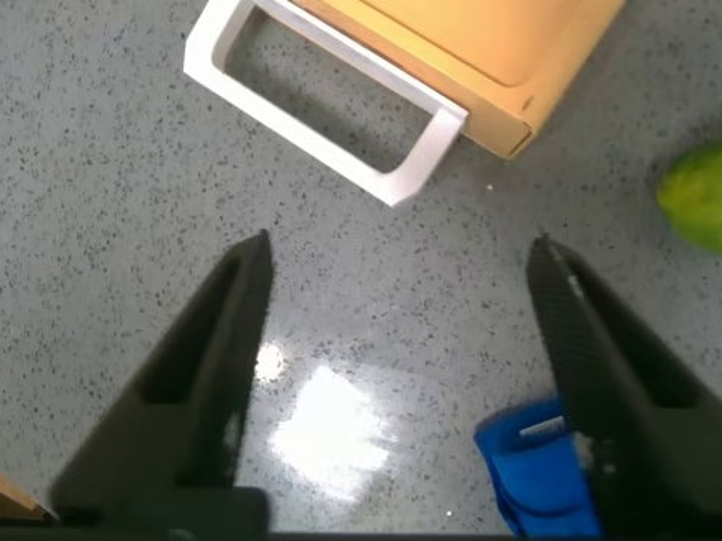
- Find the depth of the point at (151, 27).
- 30.3 cm
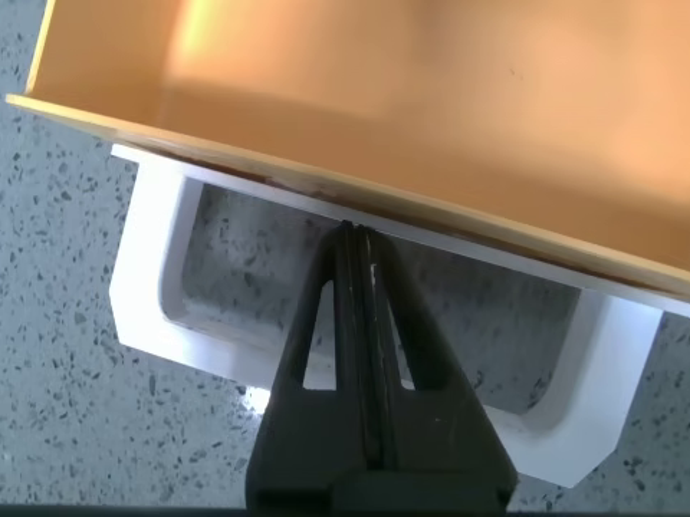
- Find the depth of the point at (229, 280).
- 17.2 cm
